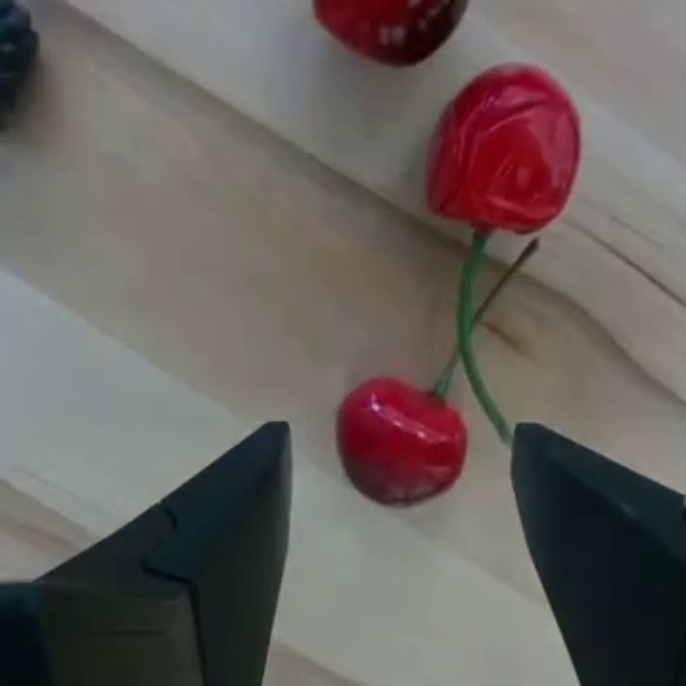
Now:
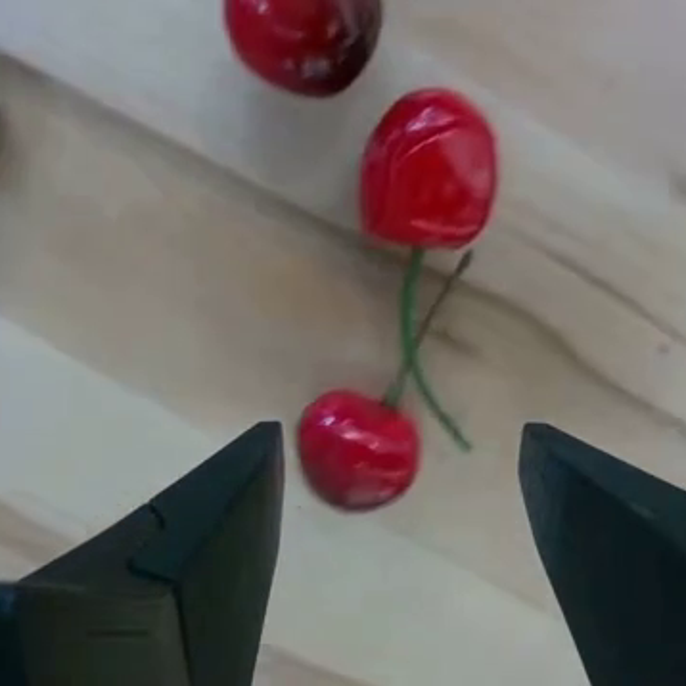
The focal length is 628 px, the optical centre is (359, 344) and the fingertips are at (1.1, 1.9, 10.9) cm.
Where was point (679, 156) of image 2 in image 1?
out of view
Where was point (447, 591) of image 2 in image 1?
[477, 595]
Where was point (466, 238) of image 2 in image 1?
[541, 223]
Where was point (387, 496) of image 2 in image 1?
[431, 491]
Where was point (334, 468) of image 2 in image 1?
[377, 459]
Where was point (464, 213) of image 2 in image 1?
[542, 196]
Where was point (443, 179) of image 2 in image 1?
[524, 159]
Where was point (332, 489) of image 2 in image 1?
[374, 481]
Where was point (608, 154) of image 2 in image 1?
[678, 149]
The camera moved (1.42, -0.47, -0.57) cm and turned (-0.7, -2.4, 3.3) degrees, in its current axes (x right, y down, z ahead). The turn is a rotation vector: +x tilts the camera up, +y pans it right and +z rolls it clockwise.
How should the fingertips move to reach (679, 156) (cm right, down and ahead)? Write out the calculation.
In image 1: out of view, so can't triangulate
Depth by eye ~ 11.3 cm
Right of the camera = (x - centre x) * depth / focal length = (679 - 359) * 11.3 / 628 = 5.8 cm
Down from the camera = (y - centre y) * depth / focal length = (156 - 344) * 11.3 / 628 = -3.4 cm
From the fingertips = (right, down, depth) - fingertips = (5.8, -3.4, 11.3) - (1.1, 1.9, 10.9) = (4.7, -5.3, 0.4) cm
Would closing now pinch that exact spot? no
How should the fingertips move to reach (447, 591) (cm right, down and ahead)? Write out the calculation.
In image 1: (477, 595)
Lens distortion: small
Without the rotation = (477, 595) rotated by (0.7, 2.4, -3.3) degrees = (518, 580)
Parallax in x = 518 - 447 = 71 px
Pixels from centre = 518 - 359 = 159 px
Depth = (focal length * move right - pixels from centre * move ahead) / parallax = (628 * 1.42 - 159 * (-0.57)) / 71 = (891.76 - (-90.63)) / 71 = 982.39 / 71 = 13.8 cm
Right of the camera = (x - centre x) * depth / focal length = (447 - 359) * 13.8 / 628 = 1.9 cm
Down from the camera = (y - centre y) * depth / focal length = (591 - 344) * 13.8 / 628 = 5.4 cm
From the fingertips = (right, down, depth) - fingertips = (1.9, 5.4, 13.8) - (1.1, 1.9, 10.9) = (0.8, 3.5, 2.9) cm
Would closing now pinch that exact spot? no
